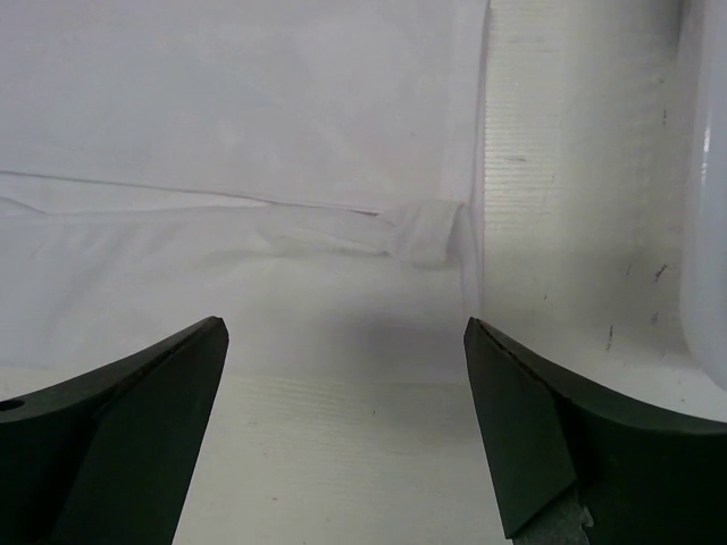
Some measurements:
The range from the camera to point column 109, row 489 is 3.2 inches.
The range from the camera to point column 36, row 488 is 2.5 inches.
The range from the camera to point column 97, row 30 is 10.3 inches.
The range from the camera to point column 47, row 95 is 10.7 inches.
